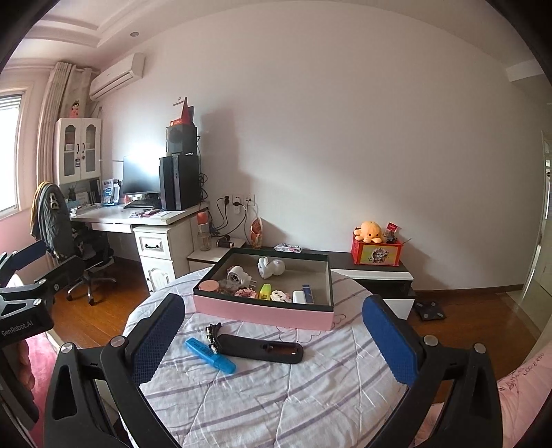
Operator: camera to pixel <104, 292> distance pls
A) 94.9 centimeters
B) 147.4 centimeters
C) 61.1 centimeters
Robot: B
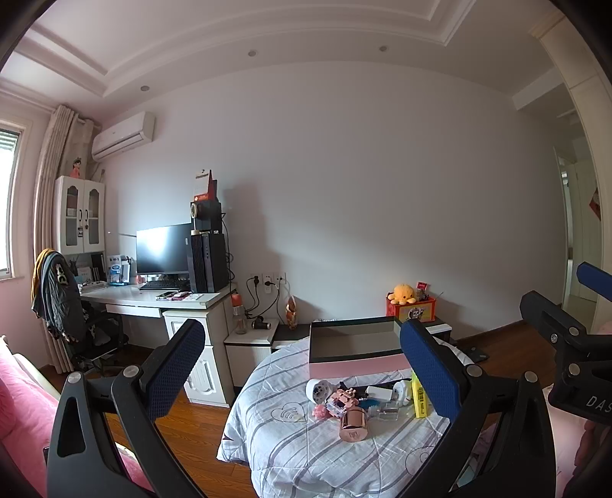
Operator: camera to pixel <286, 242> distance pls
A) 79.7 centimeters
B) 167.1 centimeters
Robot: B
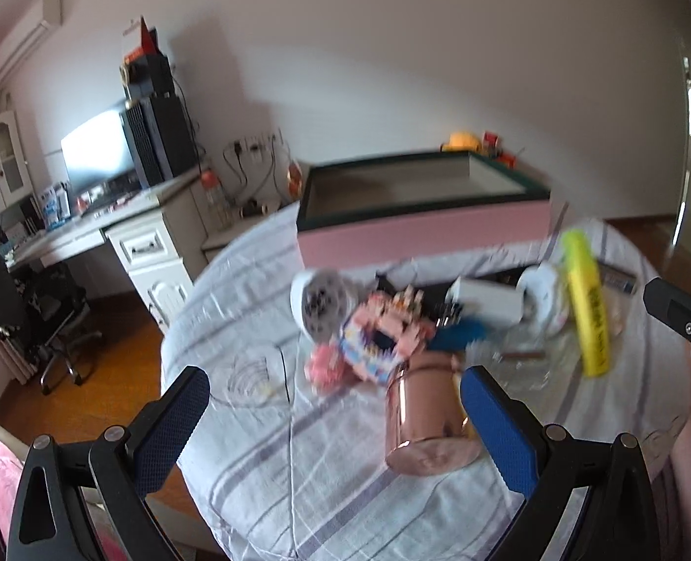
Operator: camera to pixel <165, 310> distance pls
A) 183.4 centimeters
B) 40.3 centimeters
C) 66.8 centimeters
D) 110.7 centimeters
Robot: D
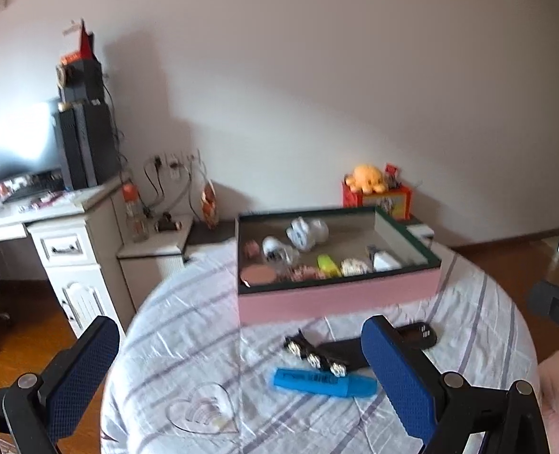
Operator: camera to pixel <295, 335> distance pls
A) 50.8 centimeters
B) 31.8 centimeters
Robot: B
